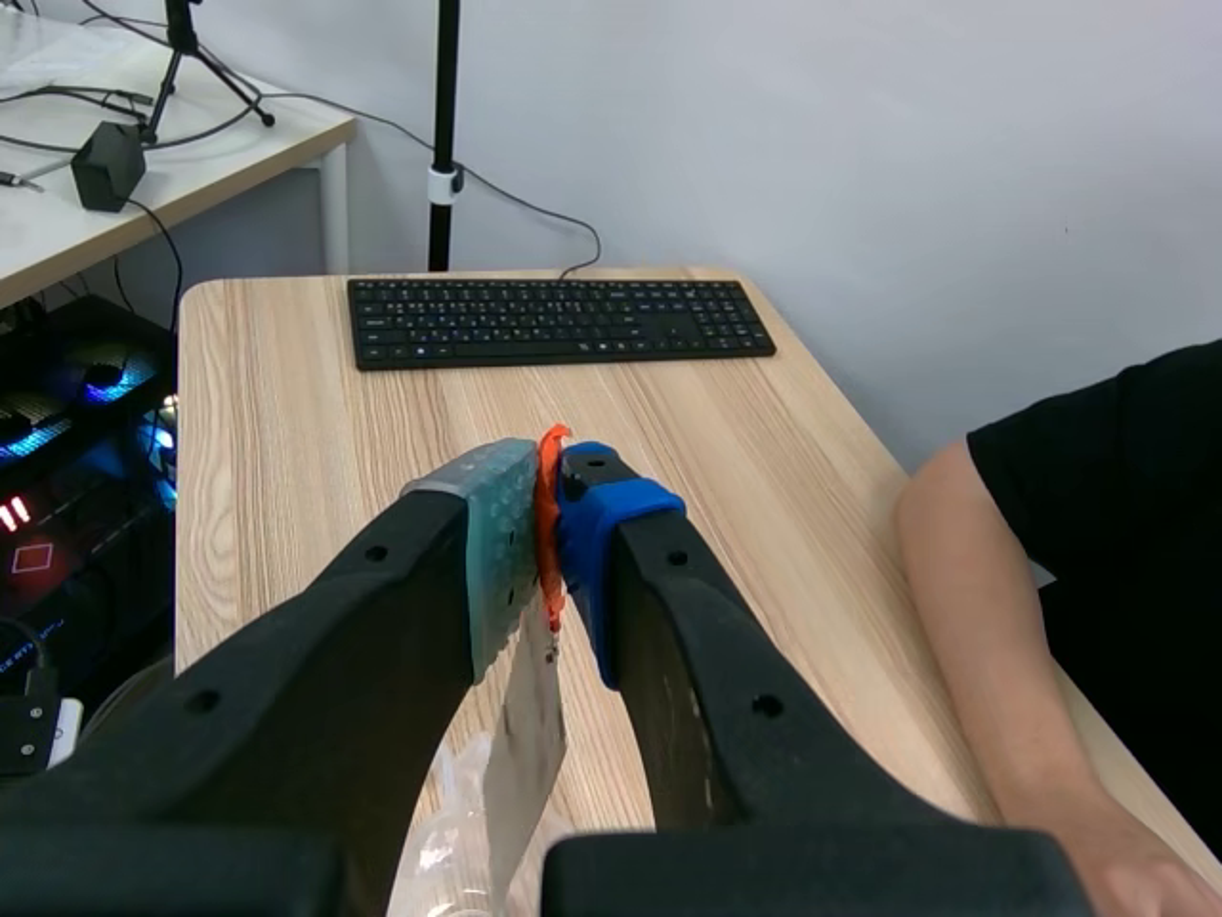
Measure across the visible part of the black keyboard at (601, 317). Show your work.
Real span ≈ 40.5 cm
Opposite edges: (353, 325), (756, 313)
Span in pixels = √((756 − 353)² + (325 − 313)²) = 403 px
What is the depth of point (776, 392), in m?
0.729
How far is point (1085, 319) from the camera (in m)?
0.723
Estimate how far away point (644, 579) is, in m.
0.087
